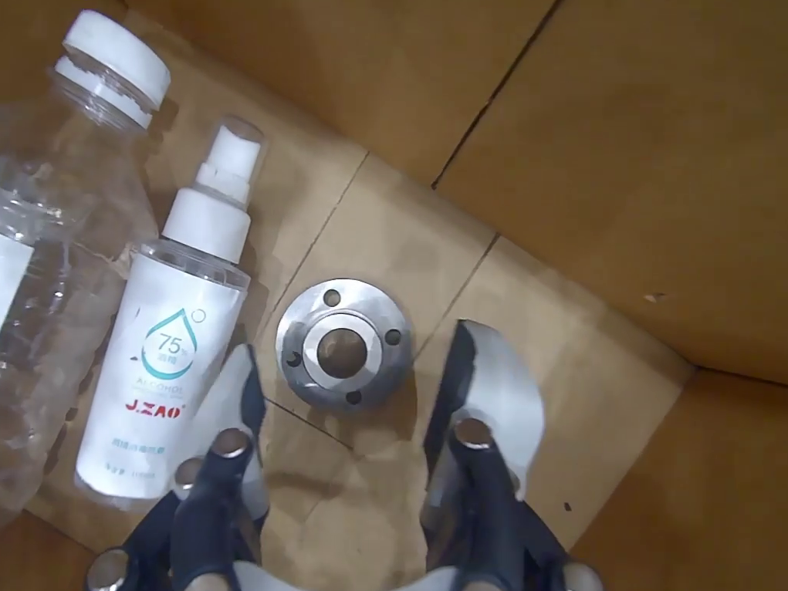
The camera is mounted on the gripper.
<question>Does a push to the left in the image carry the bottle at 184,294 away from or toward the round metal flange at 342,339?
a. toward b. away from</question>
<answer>b. away from</answer>
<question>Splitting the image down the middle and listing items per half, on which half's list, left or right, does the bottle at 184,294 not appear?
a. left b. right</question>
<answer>b. right</answer>
